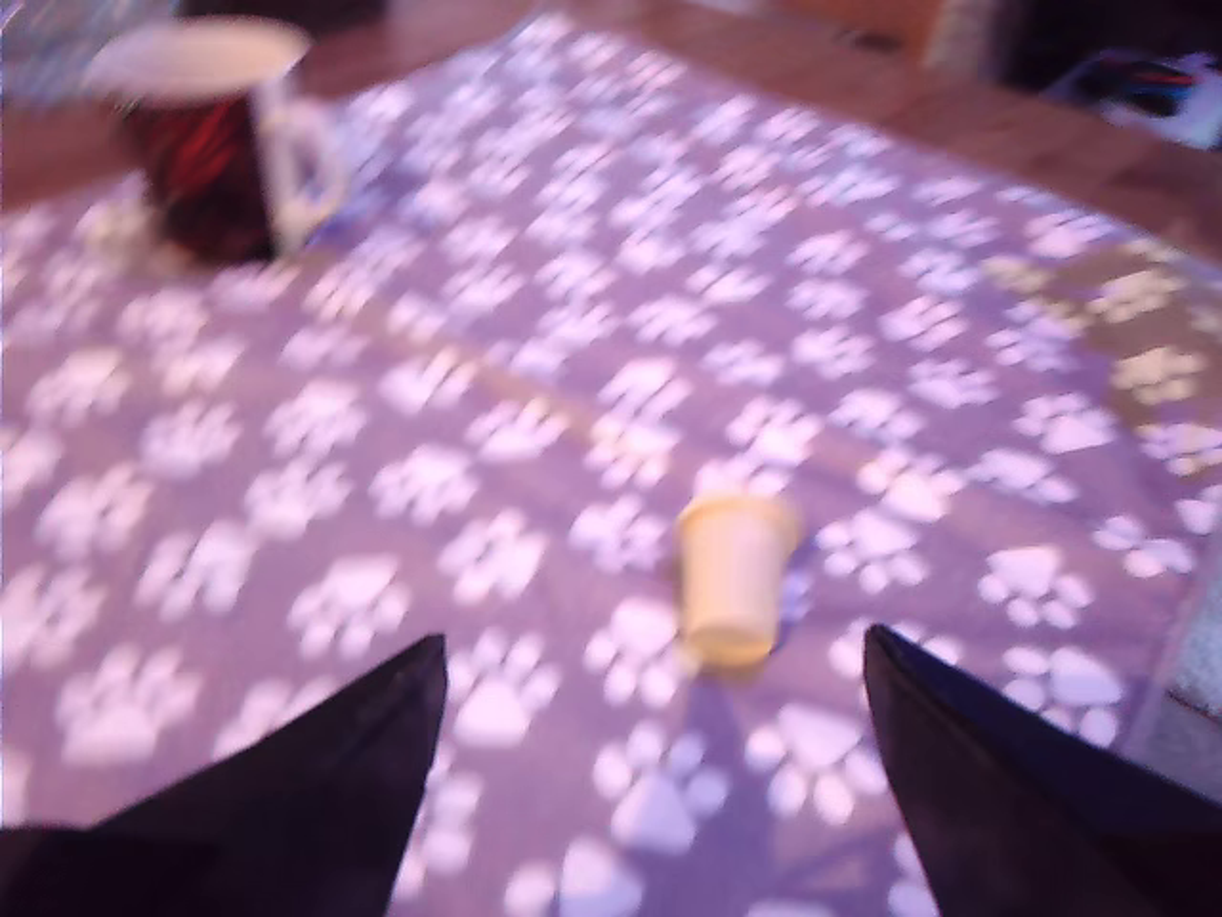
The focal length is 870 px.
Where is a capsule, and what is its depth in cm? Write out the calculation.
Position in the image: (732, 574)
Edge pixels: (739, 493), (739, 667)
Size in pixels = 667 − 493 = 174 px
True size ≈ 4.9 cm
Depth = focal length × true size ÷ size in pixels = 870 × 4.9 ÷ 174 = 24.5 cm
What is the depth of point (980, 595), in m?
0.271
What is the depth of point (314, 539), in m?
0.277
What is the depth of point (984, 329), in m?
0.382
